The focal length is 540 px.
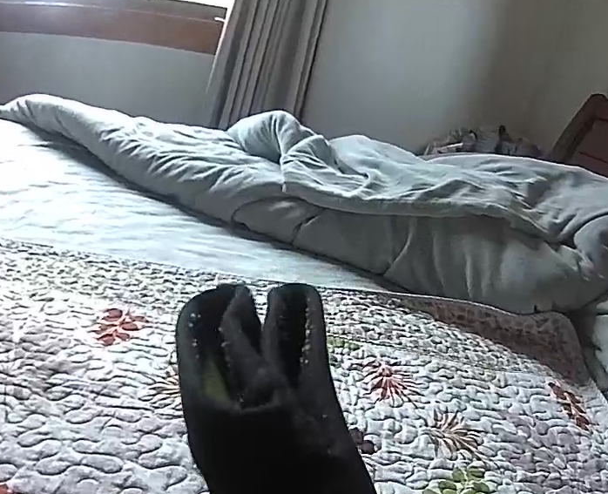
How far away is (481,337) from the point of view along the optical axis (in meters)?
0.811

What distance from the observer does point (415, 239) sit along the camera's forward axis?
92.5cm

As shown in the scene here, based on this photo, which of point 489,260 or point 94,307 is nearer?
point 94,307

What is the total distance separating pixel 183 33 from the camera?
81.47 inches

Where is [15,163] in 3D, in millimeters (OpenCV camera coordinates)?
(-715, -241, 1203)

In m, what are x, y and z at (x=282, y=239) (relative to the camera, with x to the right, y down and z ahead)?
(-0.042, -0.016, 1.057)

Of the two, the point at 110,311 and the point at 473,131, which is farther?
the point at 473,131

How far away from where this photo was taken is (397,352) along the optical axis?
692 mm

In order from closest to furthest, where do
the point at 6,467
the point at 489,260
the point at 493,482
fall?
the point at 6,467 → the point at 493,482 → the point at 489,260

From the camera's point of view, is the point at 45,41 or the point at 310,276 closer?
the point at 310,276

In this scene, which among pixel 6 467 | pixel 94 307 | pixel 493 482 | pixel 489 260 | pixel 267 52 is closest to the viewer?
pixel 6 467

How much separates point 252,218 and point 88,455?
0.746 m

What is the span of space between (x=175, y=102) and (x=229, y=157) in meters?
1.017

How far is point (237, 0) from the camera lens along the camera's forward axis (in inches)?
75.25

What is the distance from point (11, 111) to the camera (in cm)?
154.6

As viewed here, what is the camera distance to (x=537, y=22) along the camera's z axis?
2136 millimetres

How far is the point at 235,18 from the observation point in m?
1.938

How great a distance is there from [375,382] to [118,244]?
0.520 m

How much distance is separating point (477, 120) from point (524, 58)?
1.277 ft

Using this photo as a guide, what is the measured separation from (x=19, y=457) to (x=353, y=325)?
1.594 ft

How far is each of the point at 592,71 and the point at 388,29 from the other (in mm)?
833

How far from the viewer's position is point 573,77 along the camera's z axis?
6.456 ft

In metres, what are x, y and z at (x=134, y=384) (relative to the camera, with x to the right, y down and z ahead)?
(-0.164, 0.130, 0.485)
